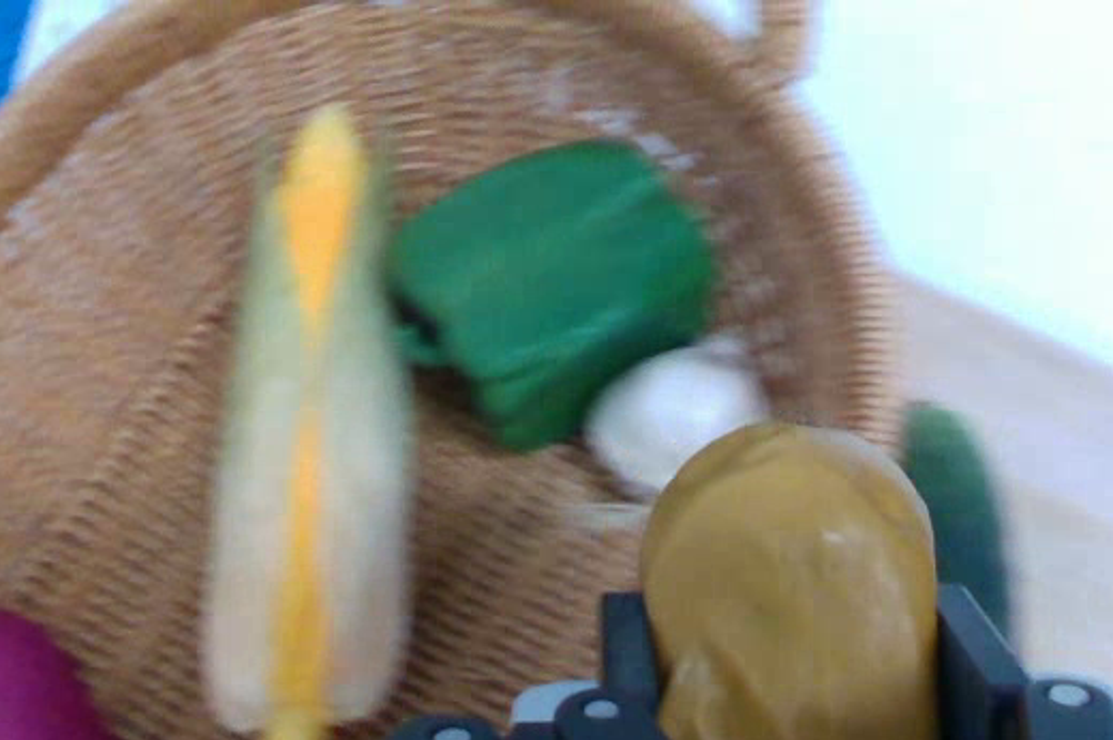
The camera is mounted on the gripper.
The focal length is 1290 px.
### If the robot must leave behind whichever item appears nearer the bottom of the photo, which of the garlic bulb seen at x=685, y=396 or the green pepper seen at x=557, y=272 does it take?
the green pepper

### If you swept your eyes up from the bottom edge of the picture, which of the green pepper seen at x=557, y=272 or the garlic bulb would you come to first?
the garlic bulb

